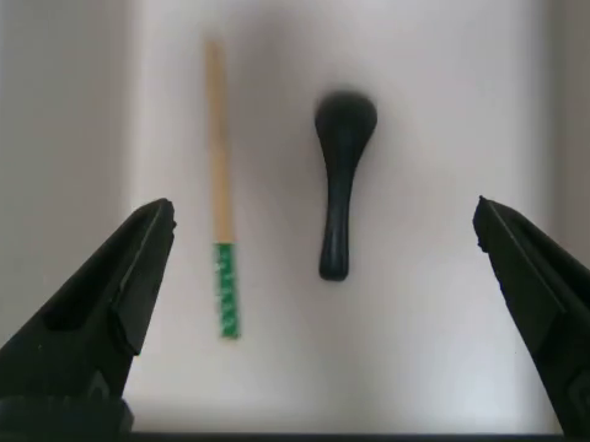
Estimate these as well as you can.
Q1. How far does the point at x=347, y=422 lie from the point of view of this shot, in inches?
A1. 12.5 in.

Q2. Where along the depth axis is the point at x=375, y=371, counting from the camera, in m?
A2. It's roughly 0.314 m from the lens.

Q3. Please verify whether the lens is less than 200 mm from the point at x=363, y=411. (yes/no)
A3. no

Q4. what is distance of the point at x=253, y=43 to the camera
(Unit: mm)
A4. I'd say 326 mm.

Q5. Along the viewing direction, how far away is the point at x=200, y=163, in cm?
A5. It's roughly 33.6 cm from the lens.

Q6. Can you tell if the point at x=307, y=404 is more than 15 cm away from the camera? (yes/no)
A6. yes

